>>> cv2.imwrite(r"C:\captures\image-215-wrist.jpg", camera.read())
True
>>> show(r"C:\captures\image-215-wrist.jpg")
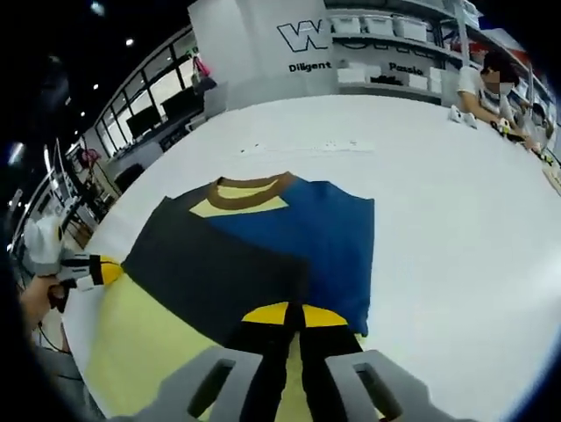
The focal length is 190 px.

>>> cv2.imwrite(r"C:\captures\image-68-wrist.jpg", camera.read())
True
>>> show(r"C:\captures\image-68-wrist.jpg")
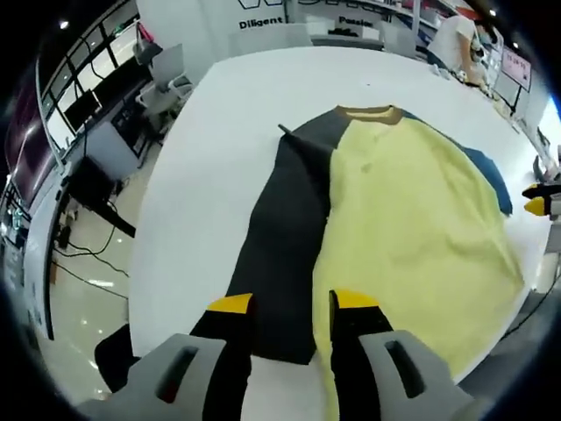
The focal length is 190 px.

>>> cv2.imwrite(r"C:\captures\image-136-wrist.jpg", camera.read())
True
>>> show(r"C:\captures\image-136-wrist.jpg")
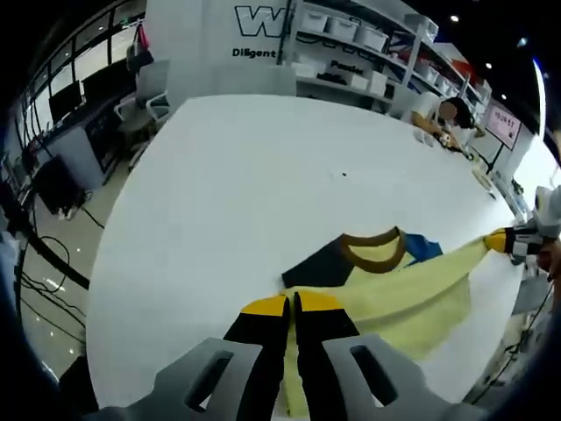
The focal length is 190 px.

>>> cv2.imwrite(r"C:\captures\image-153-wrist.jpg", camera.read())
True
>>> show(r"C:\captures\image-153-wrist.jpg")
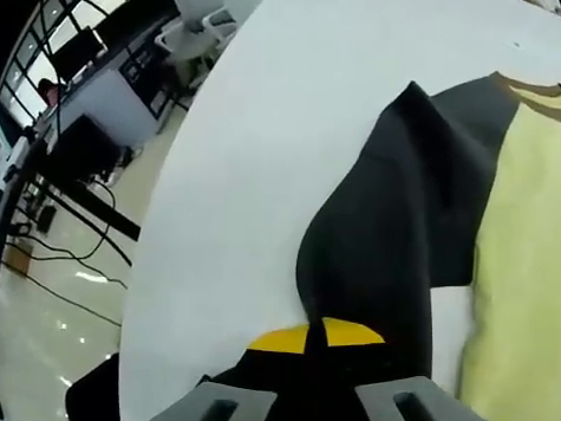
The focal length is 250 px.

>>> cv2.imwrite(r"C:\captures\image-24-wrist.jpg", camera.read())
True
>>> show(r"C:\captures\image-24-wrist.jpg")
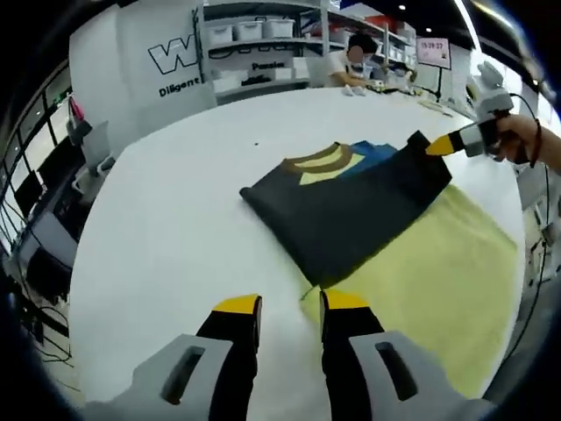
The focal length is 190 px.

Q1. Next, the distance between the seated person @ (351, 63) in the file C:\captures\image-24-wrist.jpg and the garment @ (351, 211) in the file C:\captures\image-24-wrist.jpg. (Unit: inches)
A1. Close to 57.7 in.

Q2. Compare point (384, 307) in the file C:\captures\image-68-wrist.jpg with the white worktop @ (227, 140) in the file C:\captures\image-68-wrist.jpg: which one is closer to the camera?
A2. Point (384, 307) in the file C:\captures\image-68-wrist.jpg is nearer the lens.

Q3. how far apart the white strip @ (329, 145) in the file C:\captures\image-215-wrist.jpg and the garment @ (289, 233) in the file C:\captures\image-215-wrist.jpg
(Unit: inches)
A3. My estimate is 8.4 in.

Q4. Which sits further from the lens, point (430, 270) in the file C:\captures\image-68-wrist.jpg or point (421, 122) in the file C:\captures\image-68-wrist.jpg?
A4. Point (421, 122) in the file C:\captures\image-68-wrist.jpg is farther.

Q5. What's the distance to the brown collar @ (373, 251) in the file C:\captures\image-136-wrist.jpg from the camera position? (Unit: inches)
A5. Maybe 10.2 in.

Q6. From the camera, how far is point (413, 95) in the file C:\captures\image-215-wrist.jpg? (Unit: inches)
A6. Maybe 58.3 in.

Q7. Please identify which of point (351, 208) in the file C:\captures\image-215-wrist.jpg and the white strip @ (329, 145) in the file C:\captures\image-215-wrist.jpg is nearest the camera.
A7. Point (351, 208) in the file C:\captures\image-215-wrist.jpg, I think.

